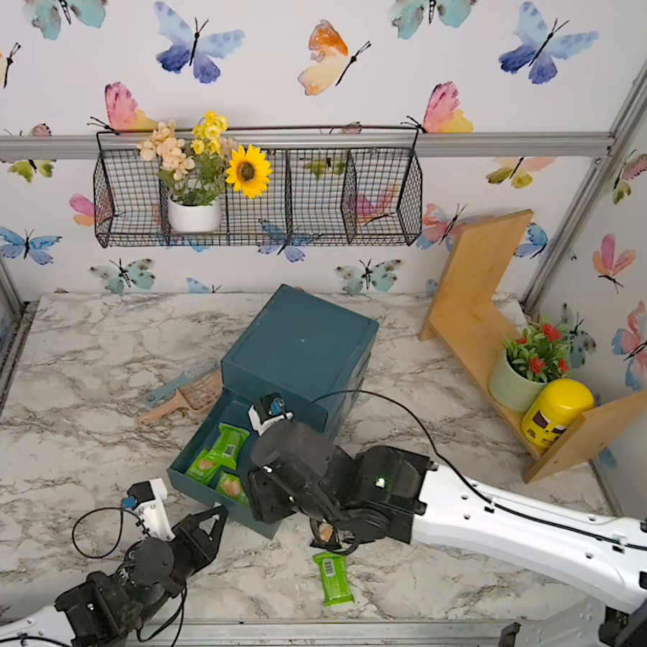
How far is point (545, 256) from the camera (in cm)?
115.6
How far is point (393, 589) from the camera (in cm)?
84.1
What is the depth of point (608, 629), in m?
0.475
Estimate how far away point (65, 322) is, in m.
1.195
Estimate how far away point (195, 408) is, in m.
1.035
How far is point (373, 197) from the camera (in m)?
1.013
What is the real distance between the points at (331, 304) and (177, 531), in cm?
44.8
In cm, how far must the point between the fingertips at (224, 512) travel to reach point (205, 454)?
10.6
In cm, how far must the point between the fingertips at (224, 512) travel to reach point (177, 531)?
10.9
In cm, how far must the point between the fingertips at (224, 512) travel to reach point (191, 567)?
11.3
